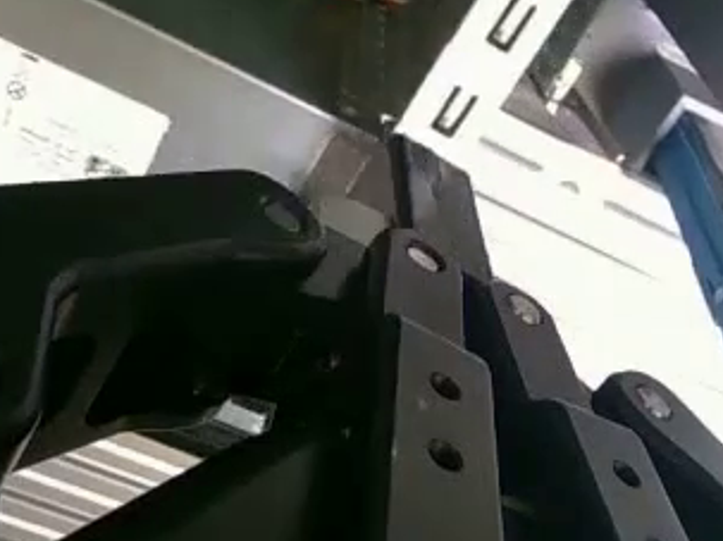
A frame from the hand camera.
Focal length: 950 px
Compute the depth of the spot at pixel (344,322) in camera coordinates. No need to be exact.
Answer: Approximately 108 millimeters.
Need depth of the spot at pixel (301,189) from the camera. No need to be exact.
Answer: It's 225 millimeters away.
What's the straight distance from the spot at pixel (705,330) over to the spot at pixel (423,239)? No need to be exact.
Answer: Around 358 millimeters.
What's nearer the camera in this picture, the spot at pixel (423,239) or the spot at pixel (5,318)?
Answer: The spot at pixel (5,318).
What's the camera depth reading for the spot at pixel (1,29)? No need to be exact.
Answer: Maybe 206 millimeters.
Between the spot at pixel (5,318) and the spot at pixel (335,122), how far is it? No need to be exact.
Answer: That's roughly 145 millimeters.
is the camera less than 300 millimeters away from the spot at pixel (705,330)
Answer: No
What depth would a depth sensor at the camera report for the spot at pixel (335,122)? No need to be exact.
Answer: The camera is 215 millimeters from the spot at pixel (335,122).
